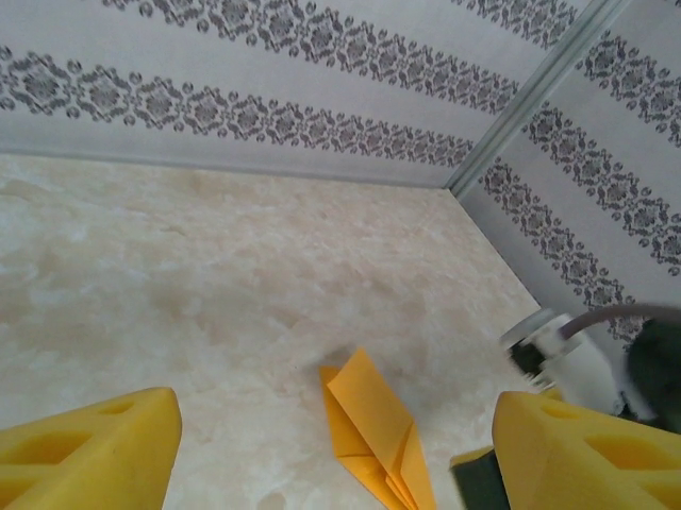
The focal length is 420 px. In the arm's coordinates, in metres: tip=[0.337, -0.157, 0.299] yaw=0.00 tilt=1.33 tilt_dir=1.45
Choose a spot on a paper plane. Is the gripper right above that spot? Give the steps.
Paper plane: at (372, 426)
Going straight down, the gripper lands: below the picture
Error right in the picture ≈ 0.162 m
Error up in the picture ≈ 0.144 m
Picture right, in the arm's axes = (cos(yaw), sin(yaw)) = (cos(0.00), sin(0.00)) = (1.000, 0.000)
Picture up, in the arm's axes = (-sin(yaw), cos(yaw)) = (0.000, 1.000)
Move = error right × picture right + error up × picture up = 0.162 × (1.000, 0.000) + 0.144 × (0.000, 1.000) = (0.162, 0.144) m
New position = tip + move = (0.337, -0.157) + (0.162, 0.144) = (0.499, -0.013) m
Length of the move = √(0.162² + 0.144²) = 0.217 m
Lined up (within 0.02 m)? 0.217 ≥ 0.02, so no
